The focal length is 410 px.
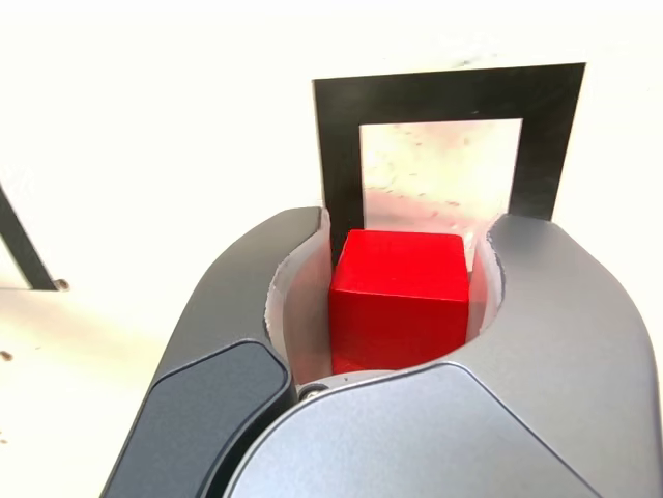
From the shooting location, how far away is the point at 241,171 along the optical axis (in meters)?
0.182

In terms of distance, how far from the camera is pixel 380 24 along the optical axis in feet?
0.469

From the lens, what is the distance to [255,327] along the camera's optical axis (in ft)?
0.259

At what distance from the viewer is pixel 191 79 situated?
0.164 metres

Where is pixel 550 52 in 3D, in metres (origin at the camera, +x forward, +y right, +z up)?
(0.139, 0.077, 0.068)

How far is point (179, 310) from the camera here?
23.5 centimetres

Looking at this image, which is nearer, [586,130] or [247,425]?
[247,425]

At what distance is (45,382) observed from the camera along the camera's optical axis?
0.982 feet

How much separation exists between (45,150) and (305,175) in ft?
0.421

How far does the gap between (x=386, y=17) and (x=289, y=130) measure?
56 mm

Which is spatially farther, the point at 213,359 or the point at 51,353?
the point at 51,353

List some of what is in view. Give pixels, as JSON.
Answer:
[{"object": "red cube", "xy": [399, 295]}]

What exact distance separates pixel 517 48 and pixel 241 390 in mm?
143

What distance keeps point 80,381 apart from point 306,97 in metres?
0.266

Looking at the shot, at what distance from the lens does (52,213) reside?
8.37 inches

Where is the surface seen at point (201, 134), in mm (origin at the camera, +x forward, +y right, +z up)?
(176, -55, 50)

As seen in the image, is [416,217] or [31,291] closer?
[416,217]

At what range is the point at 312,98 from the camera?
160mm
